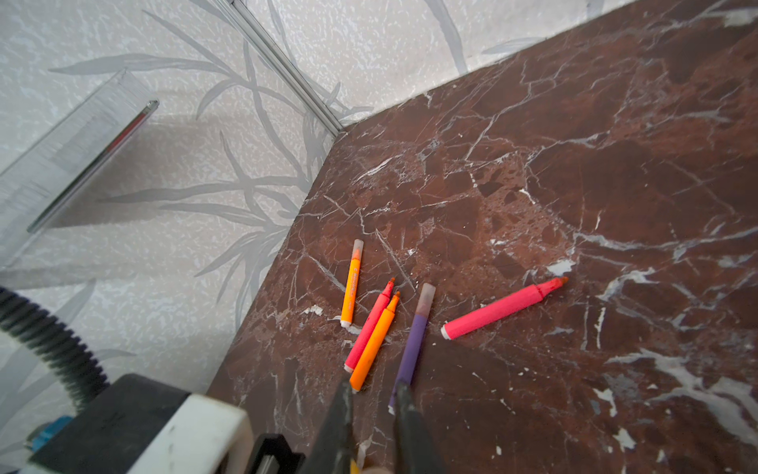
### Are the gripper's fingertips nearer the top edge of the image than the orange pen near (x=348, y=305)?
No.

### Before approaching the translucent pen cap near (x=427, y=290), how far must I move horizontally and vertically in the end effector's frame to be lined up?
Shift 7.2cm right and 10.4cm down.

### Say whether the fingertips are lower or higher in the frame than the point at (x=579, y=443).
The fingertips are higher in the frame.

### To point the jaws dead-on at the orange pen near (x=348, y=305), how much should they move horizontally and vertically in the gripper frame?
To line the gripper up with the orange pen near (x=348, y=305) in its own frame, it should move 2.5cm left and 16.4cm down.

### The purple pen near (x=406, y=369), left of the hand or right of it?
Right, that's it.

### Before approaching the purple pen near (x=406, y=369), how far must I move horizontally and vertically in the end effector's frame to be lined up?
It's 4.3cm right and 15.5cm down in the gripper's frame.

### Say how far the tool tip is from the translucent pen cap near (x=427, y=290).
About 23.0cm from the translucent pen cap near (x=427, y=290).

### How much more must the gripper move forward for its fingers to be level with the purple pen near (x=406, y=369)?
13.2cm from the fingertips.

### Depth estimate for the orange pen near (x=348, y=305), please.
About 38.3cm from the camera.

